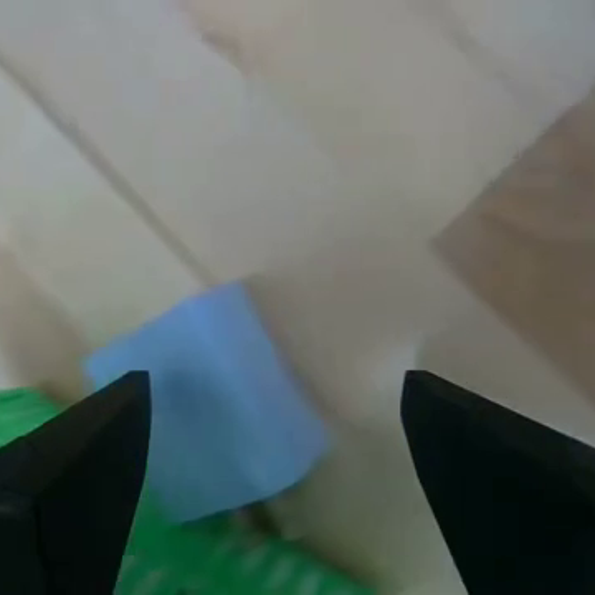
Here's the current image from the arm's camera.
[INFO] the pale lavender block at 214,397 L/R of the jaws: left
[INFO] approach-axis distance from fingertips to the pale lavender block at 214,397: 1.2 centimetres
